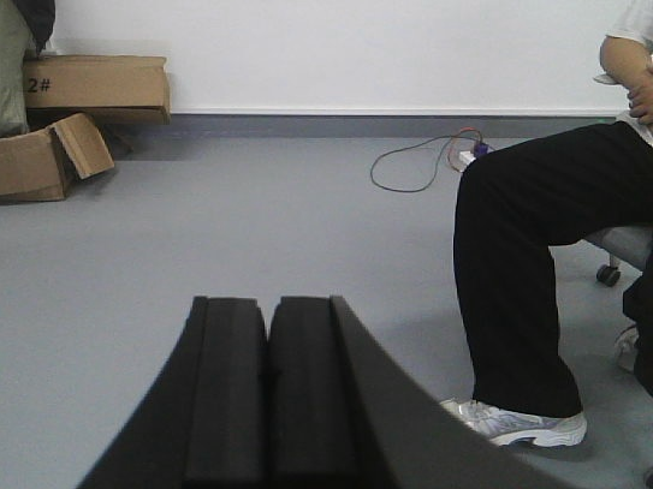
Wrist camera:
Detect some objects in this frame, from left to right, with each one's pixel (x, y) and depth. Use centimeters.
- cardboard box: [119, 89]; 209.8 cm
- white sneaker: [502, 427]; 114.2 cm
- white sneaker: [624, 345]; 137.3 cm
- gray office chair: [633, 245]; 108.5 cm

